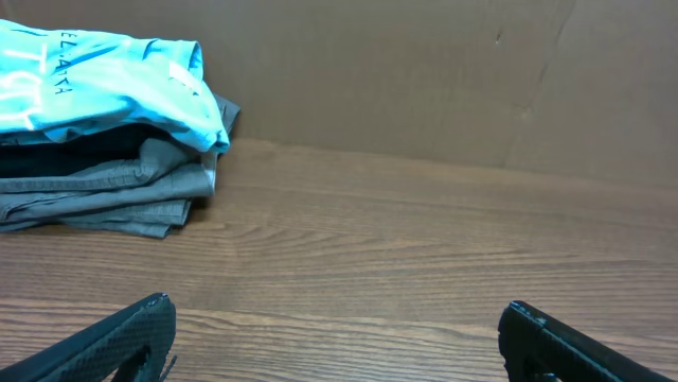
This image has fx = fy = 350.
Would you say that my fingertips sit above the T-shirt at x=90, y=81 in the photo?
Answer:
No.
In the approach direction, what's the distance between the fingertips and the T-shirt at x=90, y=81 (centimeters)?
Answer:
27.5 cm.
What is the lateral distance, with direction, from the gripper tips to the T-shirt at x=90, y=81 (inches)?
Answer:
9.6 in left.
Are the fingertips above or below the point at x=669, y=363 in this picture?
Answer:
Above.
